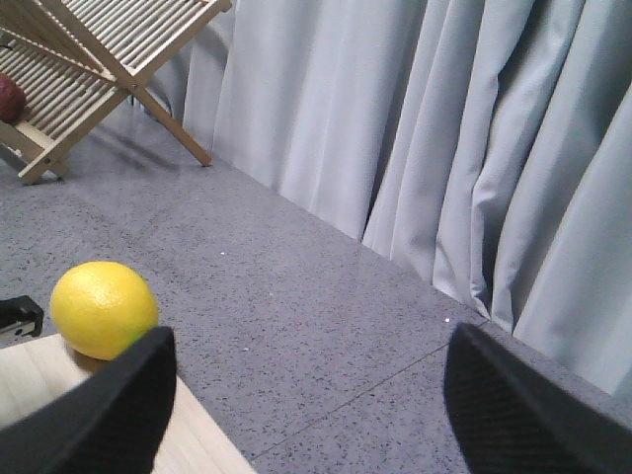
How far apart, point to point, are the spot at 233,403 and the slatted wooden rack @ 90,59 (mm)? It may not be in the frame, in which case answer "unknown".
541 millimetres
Are the camera and the spot at 574,45 separated by more than 200 millimetres? True or false?
true
Where in the image do you see a red fruit, and how far from the camera (in mm)? It may not be in the frame, in which case answer "unknown".
11,99, 705 millimetres
Is the gap between the camera and the yellow lemon smaller than 600 millimetres? True or false? It may not be in the frame, in which case answer "unknown".
true
If you stretched a string from the spot at 561,257 straight to the spot at 100,319, how long would it be (mm)?
413 millimetres
